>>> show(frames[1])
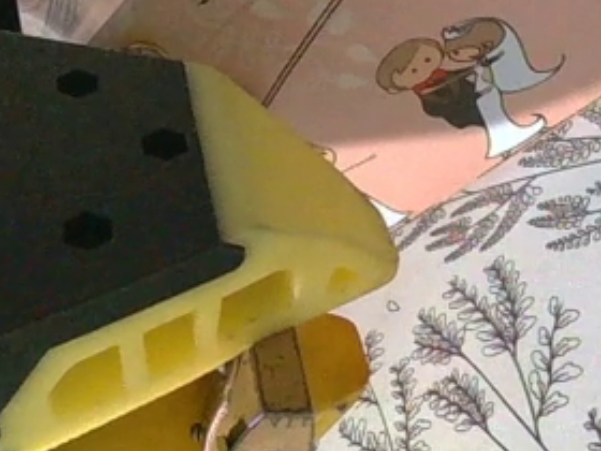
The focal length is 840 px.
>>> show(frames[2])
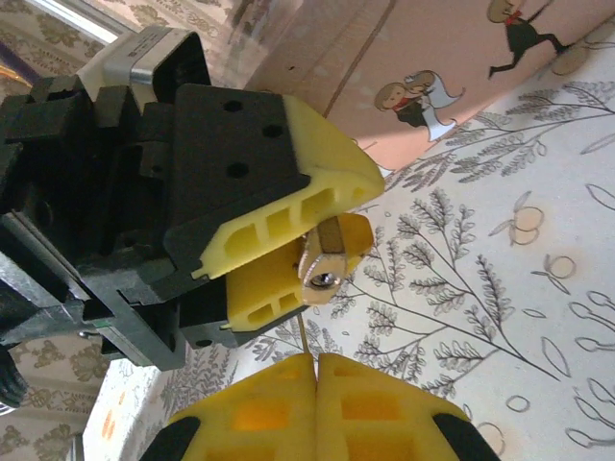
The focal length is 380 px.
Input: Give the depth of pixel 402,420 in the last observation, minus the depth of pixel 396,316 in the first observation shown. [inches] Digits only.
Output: -5.0
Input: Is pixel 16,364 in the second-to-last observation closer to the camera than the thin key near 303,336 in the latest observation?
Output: Yes.
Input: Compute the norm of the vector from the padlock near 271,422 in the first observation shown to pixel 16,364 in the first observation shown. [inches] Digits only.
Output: 1.4
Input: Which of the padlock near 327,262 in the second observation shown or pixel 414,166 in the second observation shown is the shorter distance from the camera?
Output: padlock near 327,262 in the second observation shown
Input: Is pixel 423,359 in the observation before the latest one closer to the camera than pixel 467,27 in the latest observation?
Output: No.
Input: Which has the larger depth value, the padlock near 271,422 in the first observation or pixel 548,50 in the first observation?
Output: pixel 548,50 in the first observation
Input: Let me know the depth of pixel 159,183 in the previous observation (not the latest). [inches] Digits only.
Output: 4.0
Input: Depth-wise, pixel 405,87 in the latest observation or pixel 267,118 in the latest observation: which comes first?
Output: pixel 267,118 in the latest observation
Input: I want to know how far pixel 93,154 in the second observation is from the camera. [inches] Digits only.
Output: 3.8
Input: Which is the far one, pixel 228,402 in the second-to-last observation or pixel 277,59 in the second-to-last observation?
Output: pixel 277,59 in the second-to-last observation
